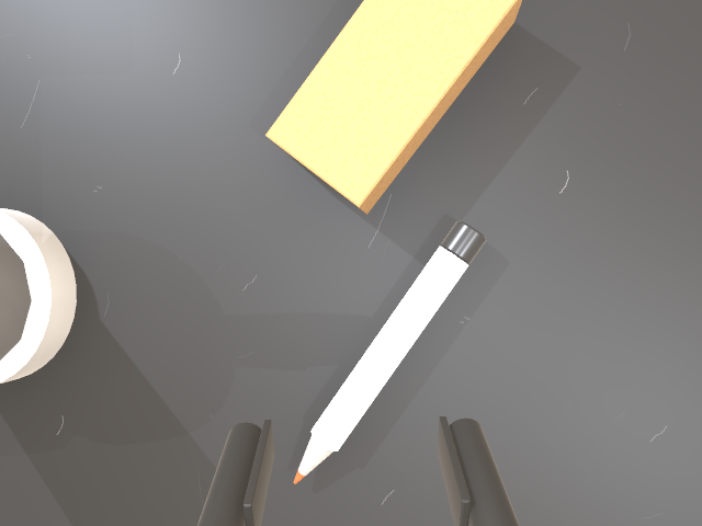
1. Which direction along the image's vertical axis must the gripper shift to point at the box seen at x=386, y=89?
Up.
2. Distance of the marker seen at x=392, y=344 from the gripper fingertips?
Roughly 6.0 centimeters.
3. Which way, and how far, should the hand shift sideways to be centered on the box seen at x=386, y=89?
1.3 centimeters to the right.
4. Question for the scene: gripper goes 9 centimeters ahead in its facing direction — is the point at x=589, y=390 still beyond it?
No.
